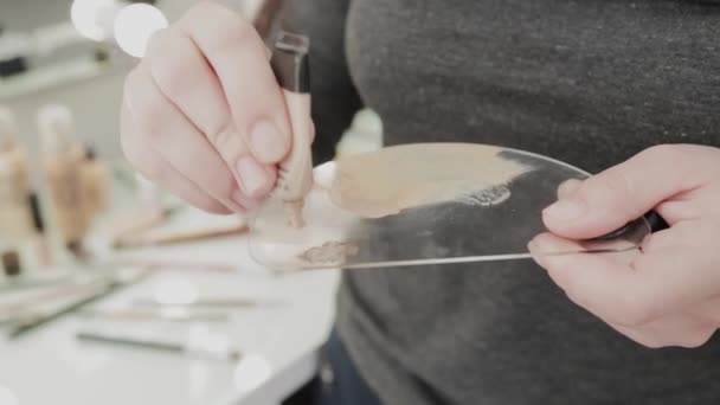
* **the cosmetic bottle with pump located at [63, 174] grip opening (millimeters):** 30
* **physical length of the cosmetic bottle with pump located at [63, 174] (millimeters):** 121
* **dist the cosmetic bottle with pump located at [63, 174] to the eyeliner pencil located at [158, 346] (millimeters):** 228
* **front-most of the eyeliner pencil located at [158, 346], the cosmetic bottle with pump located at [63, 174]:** eyeliner pencil
